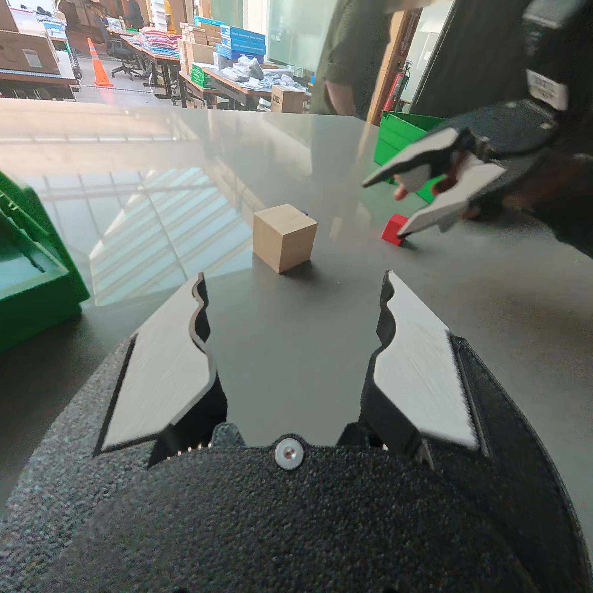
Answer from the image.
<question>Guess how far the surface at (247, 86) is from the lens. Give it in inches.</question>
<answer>86 in</answer>
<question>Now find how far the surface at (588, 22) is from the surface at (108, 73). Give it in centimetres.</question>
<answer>754 cm</answer>
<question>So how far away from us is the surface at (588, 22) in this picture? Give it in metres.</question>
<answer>0.16 m</answer>
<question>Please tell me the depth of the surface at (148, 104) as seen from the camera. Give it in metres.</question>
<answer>4.26 m</answer>
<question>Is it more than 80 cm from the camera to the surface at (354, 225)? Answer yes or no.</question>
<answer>no</answer>
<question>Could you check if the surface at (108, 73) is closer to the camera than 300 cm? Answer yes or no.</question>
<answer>no</answer>
